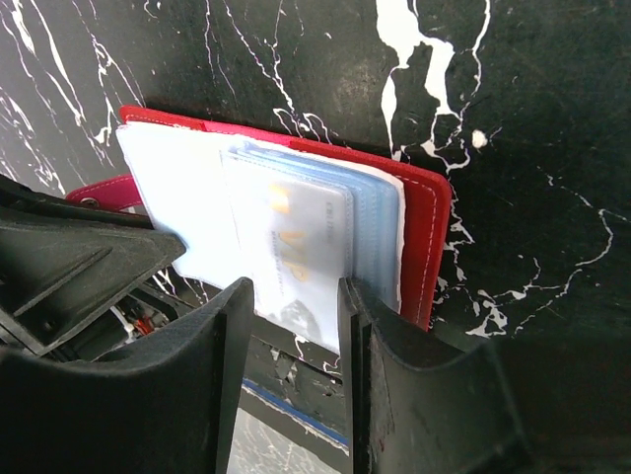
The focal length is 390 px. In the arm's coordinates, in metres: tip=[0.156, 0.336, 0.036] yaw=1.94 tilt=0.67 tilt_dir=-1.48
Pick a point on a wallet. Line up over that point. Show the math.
Wallet: at (426, 188)
Where the gripper would land: (310, 269)
Gap right in the picture ≈ 0.037 m
Gap up in the picture ≈ 0.050 m
Picture right, in the arm's axes = (cos(yaw), sin(yaw)) = (cos(1.94), sin(1.94)) = (-0.361, 0.933)
Picture up, in the arm's axes = (-sin(yaw), cos(yaw)) = (-0.933, -0.361)
Move = gap right × picture right + gap up × picture up = 0.037 × (-0.361, 0.933) + 0.050 × (-0.933, -0.361) = (-0.060, 0.016) m
Goal = tip + move = (0.156, 0.336) + (-0.060, 0.016) = (0.096, 0.352) m
Distance to move = √((-0.060)² + 0.016²) = 0.062 m
Lined up before moving (within 0.02 m)? 0.062 ≥ 0.02, so no
